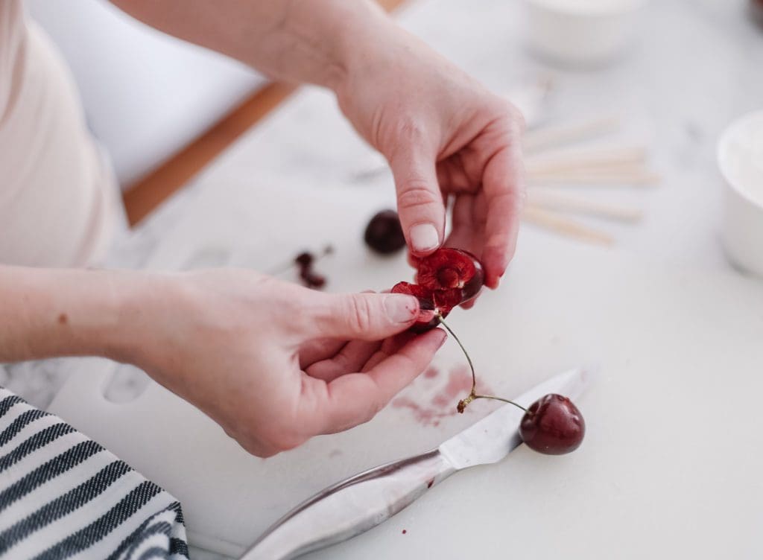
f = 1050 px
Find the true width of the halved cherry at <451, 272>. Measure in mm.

It measures about 25mm.

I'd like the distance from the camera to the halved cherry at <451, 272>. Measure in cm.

Around 39.2cm.

